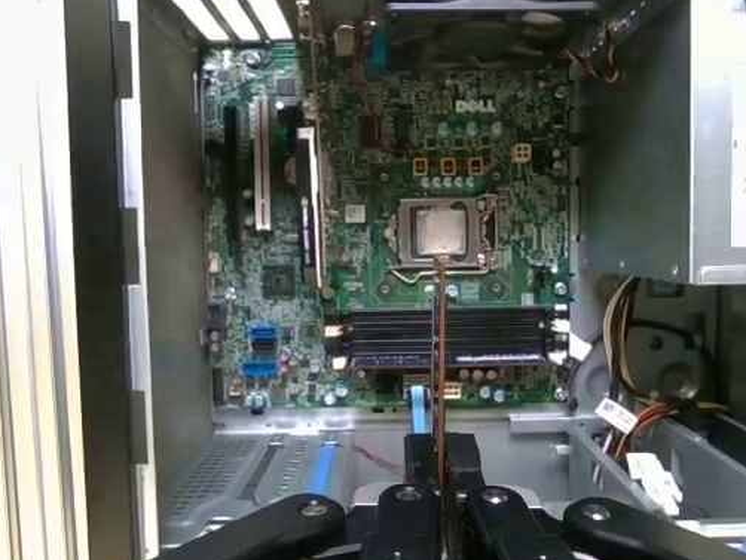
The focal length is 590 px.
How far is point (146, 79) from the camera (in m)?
0.310
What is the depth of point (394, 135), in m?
0.392
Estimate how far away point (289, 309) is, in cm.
39.8
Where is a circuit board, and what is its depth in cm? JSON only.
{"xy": [448, 162], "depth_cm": 38.7}
